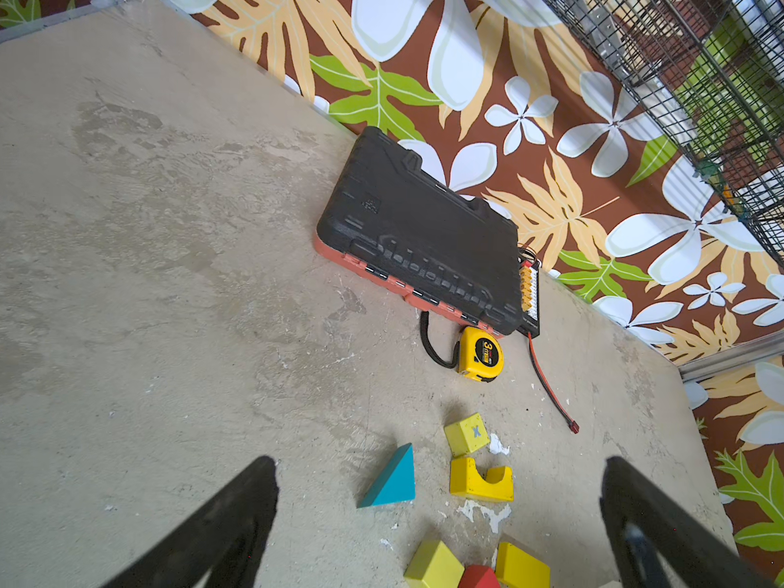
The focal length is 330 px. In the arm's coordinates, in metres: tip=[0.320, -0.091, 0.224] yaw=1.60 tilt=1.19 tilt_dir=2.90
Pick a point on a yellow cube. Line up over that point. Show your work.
Yellow cube: pixel (436, 570)
Going straight down, the gripper lands at: (268, 528)
Error right in the picture ~ 0.123 m
Error up in the picture ~ -0.024 m
Picture right, in the arm's axes = (cos(yaw), sin(yaw)) = (cos(1.60), sin(1.60)) = (-0.029, 1.000)
Picture up, in the arm's axes = (-sin(yaw), cos(yaw)) = (-1.000, -0.029)
Move = error right * picture right + error up * picture up = 0.123 * (-0.029, 1.000) + (-0.024) * (-1.000, -0.029) = (0.020, 0.124) m
Goal = tip + move = (0.320, -0.091) + (0.020, 0.124) = (0.340, 0.033) m
Distance to move = sqrt(0.020**2 + 0.124**2) = 0.126 m
Lined up before moving (within 0.02 m)? 0.126 >= 0.02, so no
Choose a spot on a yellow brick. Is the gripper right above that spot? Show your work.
Yellow brick: pixel (521, 570)
Going straight down, the gripper lands at: (268, 528)
Error right in the picture ~ 0.229 m
Error up in the picture ~ -0.027 m
Picture right, in the arm's axes = (cos(yaw), sin(yaw)) = (cos(1.60), sin(1.60)) = (-0.029, 1.000)
Picture up, in the arm's axes = (-sin(yaw), cos(yaw)) = (-1.000, -0.029)
Move = error right * picture right + error up * picture up = 0.229 * (-0.029, 1.000) + (-0.027) * (-1.000, -0.029) = (0.020, 0.230) m
Goal = tip + move = (0.320, -0.091) + (0.020, 0.230) = (0.340, 0.139) m
Distance to move = sqrt(0.020**2 + 0.230**2) = 0.231 m
Lined up (within 0.02 m)? 0.231 >= 0.02, so no
